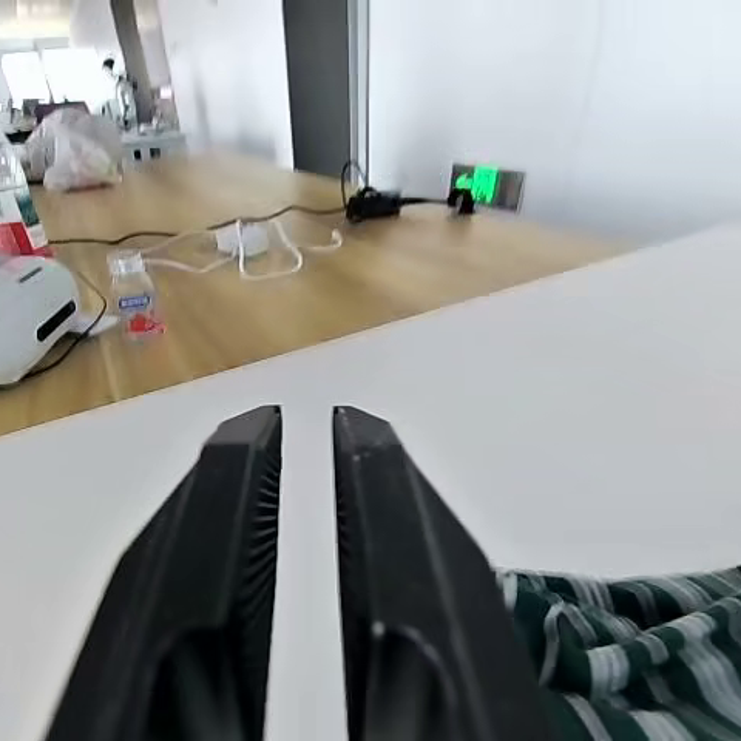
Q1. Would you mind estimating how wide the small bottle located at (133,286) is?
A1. About 3.4 cm across.

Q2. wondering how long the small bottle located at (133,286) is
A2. Approximately 7.9 cm.

